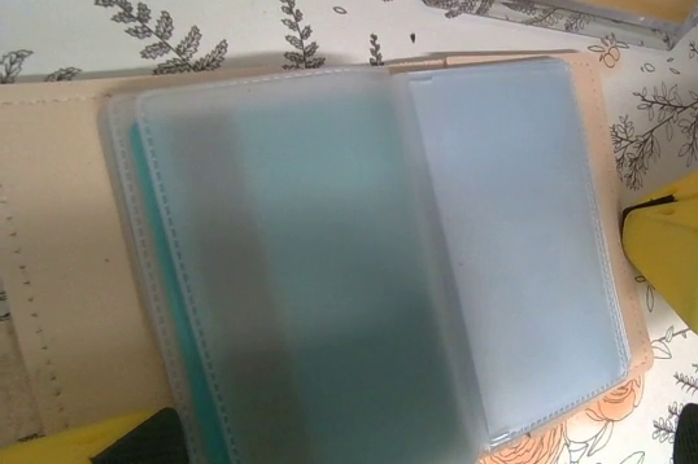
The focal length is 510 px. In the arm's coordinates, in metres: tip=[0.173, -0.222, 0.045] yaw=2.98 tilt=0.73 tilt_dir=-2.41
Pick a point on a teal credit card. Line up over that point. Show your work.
Teal credit card: at (216, 440)
Spot straight below the gripper: (379, 407)
Error right in the picture: about -0.034 m
Error up in the picture: about -0.003 m
Picture right, in the arm's axes = (cos(yaw), sin(yaw)) = (cos(2.98), sin(2.98)) = (-0.987, 0.161)
Picture up, in the arm's axes = (-sin(yaw), cos(yaw)) = (-0.161, -0.987)
Move = error right * picture right + error up * picture up = -0.034 * (-0.987, 0.161) + (-0.003) * (-0.161, -0.987) = (0.034, -0.003) m
Target = tip + move = (0.173, -0.222) + (0.034, -0.003) = (0.207, -0.225) m
Length of the move = sqrt(0.034^2 + (-0.003)^2) = 0.034 m
Lined up to begin with (within 0.02 m)? 0.034 >= 0.02, so no
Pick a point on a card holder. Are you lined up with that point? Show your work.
Card holder: at (590, 127)
Spot straight below the gripper: (379, 407)
Error right in the picture: about 0.079 m
Error up in the picture: about 0.078 m
Picture right, in the arm's axes = (cos(yaw), sin(yaw)) = (cos(2.98), sin(2.98)) = (-0.987, 0.161)
Picture up, in the arm's axes = (-sin(yaw), cos(yaw)) = (-0.161, -0.987)
Move = error right * picture right + error up * picture up = 0.079 * (-0.987, 0.161) + 0.078 * (-0.161, -0.987) = (-0.091, -0.064) m
Target = tip + move = (0.173, -0.222) + (-0.091, -0.064) = (0.082, -0.286) m
Length of the move = sqrt((-0.091)^2 + (-0.064)^2) = 0.111 m
Lined up (within 0.02 m)? 0.111 >= 0.02, so no
